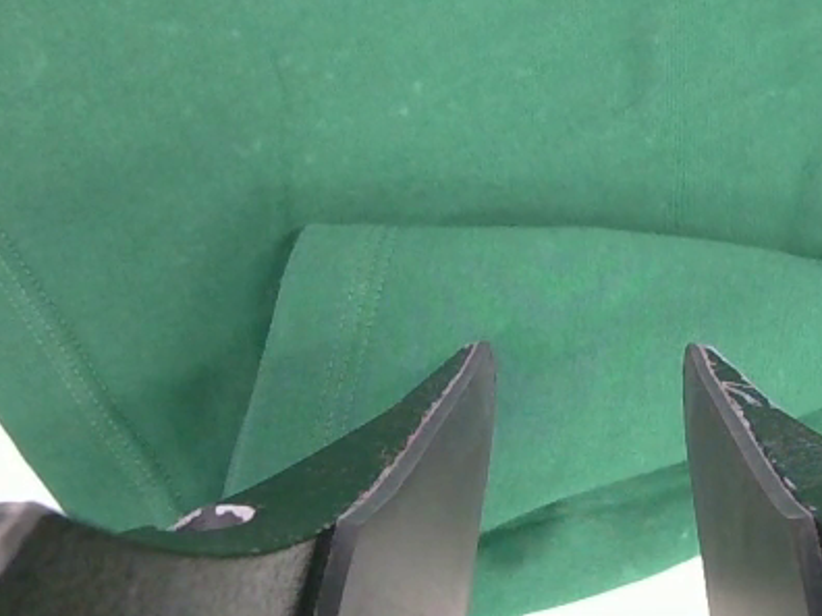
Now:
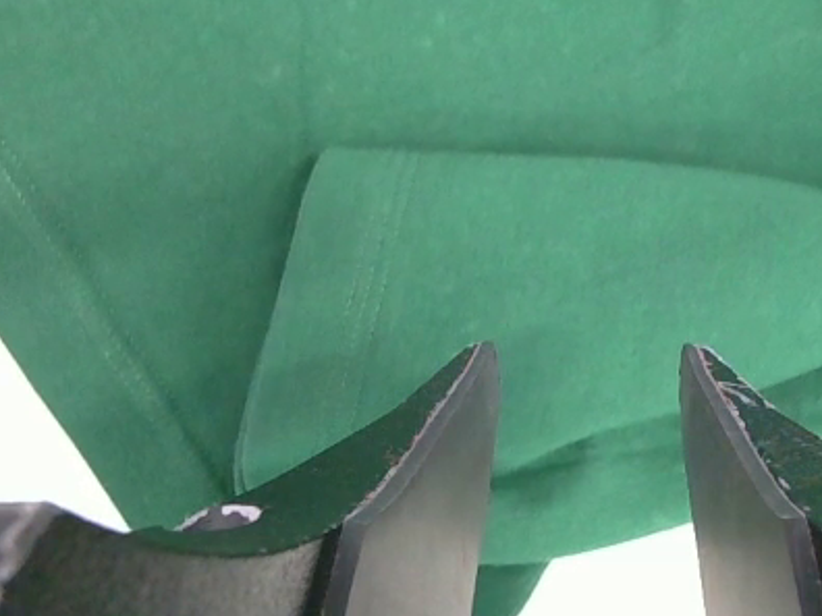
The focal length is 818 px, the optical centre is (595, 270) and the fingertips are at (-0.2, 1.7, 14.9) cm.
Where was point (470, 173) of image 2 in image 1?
[446, 248]
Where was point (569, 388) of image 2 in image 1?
[540, 459]
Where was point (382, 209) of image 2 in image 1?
[360, 286]
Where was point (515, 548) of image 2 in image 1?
[488, 607]
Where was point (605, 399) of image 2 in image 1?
[574, 468]
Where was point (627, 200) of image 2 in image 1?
[600, 273]
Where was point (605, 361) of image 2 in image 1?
[575, 433]
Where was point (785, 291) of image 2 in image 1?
[752, 360]
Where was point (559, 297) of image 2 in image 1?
[532, 372]
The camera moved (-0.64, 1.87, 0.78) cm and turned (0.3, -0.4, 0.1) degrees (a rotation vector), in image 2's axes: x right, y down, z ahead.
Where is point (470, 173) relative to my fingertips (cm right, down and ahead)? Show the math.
Match in image 1: (446, 248)
Lens distortion: small
Corrected for the turn = (446, 248) rotated by (-0.3, 0.4, -0.1) degrees = (452, 253)
Shift in y = 253 - 173 = 80 px
Pixels from centre = 253 - 270 = -17 px
Depth = (focal length · move down - pixels from centre · move ahead) / shift = (818 · 1.87 - (-17) · 0.78) / 80 = (1529.66 - (-13.26)) / 80 = 1542.92 / 80 = 19.3 cm
Right of the camera = (x - centre x) · depth / focal length = (470 - 595) · 19.3 / 818 = -2.9 cm
Down from the camera = (y - centre y) · depth / focal length = (173 - 270) · 19.3 / 818 = -2.3 cm
Offset = (right, down, depth) - fingertips = (-2.9, -2.3, 19.3) - (-0.2, 1.7, 14.9) = (-2.7, -4.0, 4.4) cm
Would closing now pinch that exact spot? no
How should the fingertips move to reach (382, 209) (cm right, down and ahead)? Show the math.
Match in image 1: (360, 286)
Lens distortion: small
Corrected for the turn = (360, 286) rotated by (-0.3, 0.4, -0.1) degrees = (366, 291)
Shift in y = 291 - 209 = 82 px
Pixels from centre = 291 - 270 = 21 px
Depth = (focal length · move down - pixels from centre · move ahead) / shift = (818 · 1.87 - 21 · 0.78) / 82 = (1529.66 - 16.38) / 82 = 1513.28 / 82 = 18.5 cm
Right of the camera = (x - centre x) · depth / focal length = (382 - 595) · 18.5 / 818 = -4.8 cm
Down from the camera = (y - centre y) · depth / focal length = (209 - 270) · 18.5 / 818 = -1.4 cm
Offset = (right, down, depth) - fingertips = (-4.8, -1.4, 18.5) - (-0.2, 1.7, 14.9) = (-4.6, -3.1, 3.6) cm
Would closing now pinch that exact spot? no
